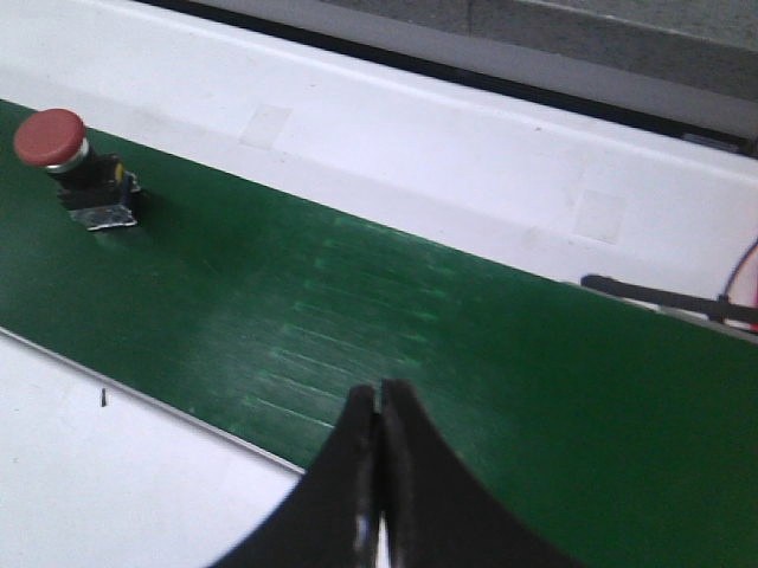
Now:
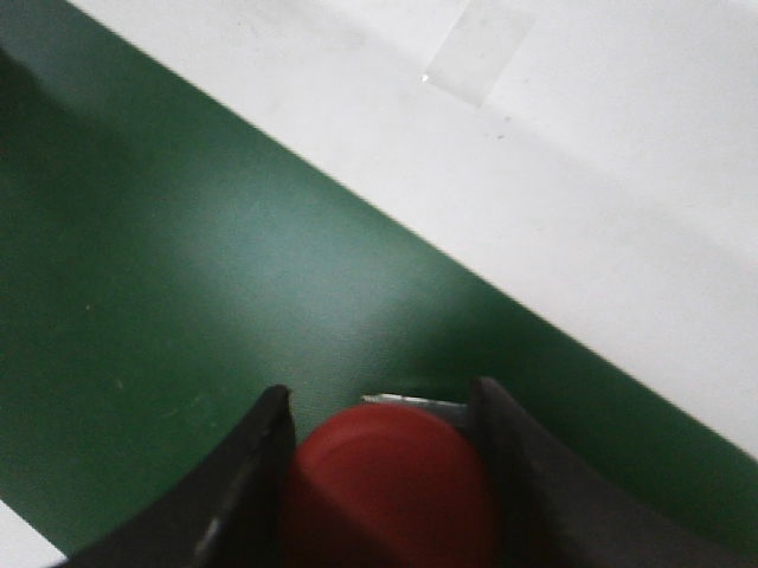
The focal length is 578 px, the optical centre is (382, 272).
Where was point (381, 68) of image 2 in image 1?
[228, 136]
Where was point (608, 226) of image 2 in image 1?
[353, 187]
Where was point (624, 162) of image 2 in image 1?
[358, 158]
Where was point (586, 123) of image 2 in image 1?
[336, 144]
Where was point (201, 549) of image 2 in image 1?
on the gripper
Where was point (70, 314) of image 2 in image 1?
[54, 228]
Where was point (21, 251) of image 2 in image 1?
[30, 207]
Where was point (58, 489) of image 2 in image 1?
[45, 307]
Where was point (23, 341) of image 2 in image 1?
[29, 244]
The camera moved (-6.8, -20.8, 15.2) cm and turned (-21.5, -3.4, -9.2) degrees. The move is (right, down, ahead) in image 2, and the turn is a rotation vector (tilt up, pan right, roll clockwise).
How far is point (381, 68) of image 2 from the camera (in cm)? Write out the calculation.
Same point in image 1: (228, 136)
Lens distortion: small
Without the rotation = (228, 136) rotated by (21.5, 3.4, 9.2) degrees = (286, -150)
Disparity in y = -150 - 68 = -218 px
Pixels from centre = -150 - 272 = -422 px
Depth = (focal length * move down - pixels from centre * move ahead) / disparity = (578 * (-20.8) - (-422) * 15.2) / (-218) = (-12022.4 - (-6414.4)) / (-218) = -5608 / (-218) = 25.7 cm
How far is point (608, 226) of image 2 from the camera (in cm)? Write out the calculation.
Same point in image 1: (353, 187)
Lens distortion: small
Without the rotation = (353, 187) rotated by (21.5, 3.4, 9.2) degrees = (421, -60)
Disparity in y = -60 - 226 = -286 px
Pixels from centre = -60 - 272 = -332 px
Depth = (focal length * move down - pixels from centre * move ahead) / disparity = (578 * (-20.8) - (-332) * 15.2) / (-286) = (-12022.4 - (-5046.4)) / (-286) = -6976 / (-286) = 24.4 cm
